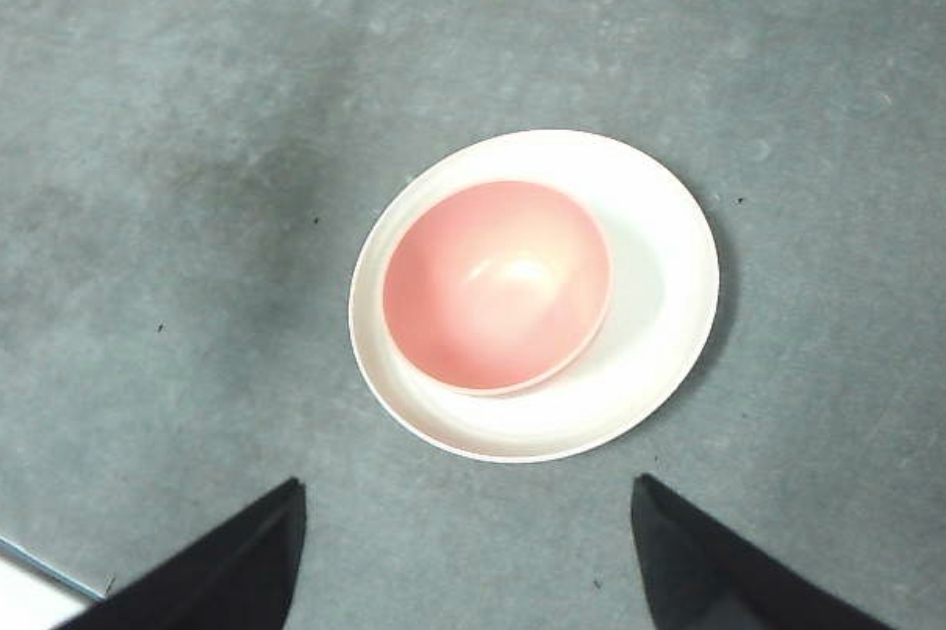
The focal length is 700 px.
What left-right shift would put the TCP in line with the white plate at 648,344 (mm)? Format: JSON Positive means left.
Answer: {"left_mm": -95}
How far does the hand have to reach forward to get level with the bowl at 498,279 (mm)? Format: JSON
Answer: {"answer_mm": 294}
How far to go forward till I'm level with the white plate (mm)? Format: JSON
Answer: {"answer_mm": 240}
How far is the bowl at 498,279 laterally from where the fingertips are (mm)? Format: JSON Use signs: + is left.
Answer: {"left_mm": -18}
